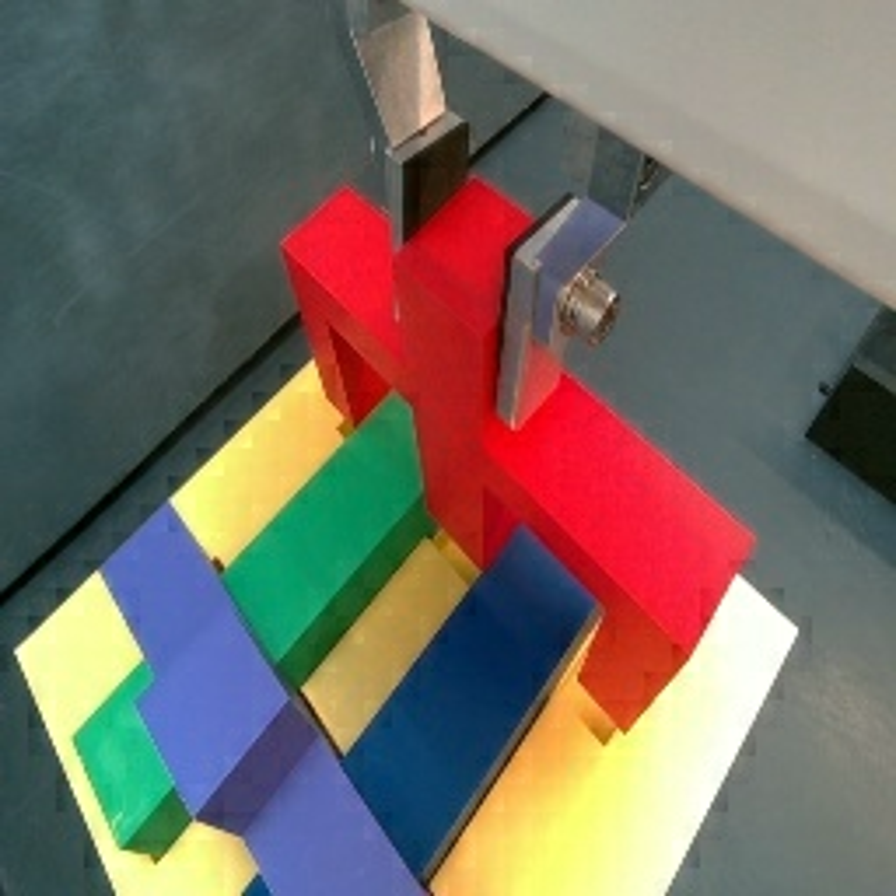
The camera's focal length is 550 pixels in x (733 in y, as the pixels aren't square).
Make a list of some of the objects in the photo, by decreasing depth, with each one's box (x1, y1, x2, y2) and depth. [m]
1. yellow board: [172, 364, 343, 567]; 0.258 m
2. yellow board: [18, 574, 256, 896]; 0.229 m
3. yellow board: [301, 539, 469, 752]; 0.224 m
4. green block: [224, 396, 434, 690]; 0.208 m
5. yellow board: [430, 578, 794, 896]; 0.194 m
6. purple block: [102, 504, 231, 672]; 0.194 m
7. blue block: [343, 528, 598, 878]; 0.182 m
8. green block: [74, 665, 189, 858]; 0.179 m
9. purple block: [245, 738, 424, 896]; 0.160 m
10. purple block: [140, 606, 318, 833]; 0.142 m
11. blue block: [105, 504, 315, 833]; 0.142 m

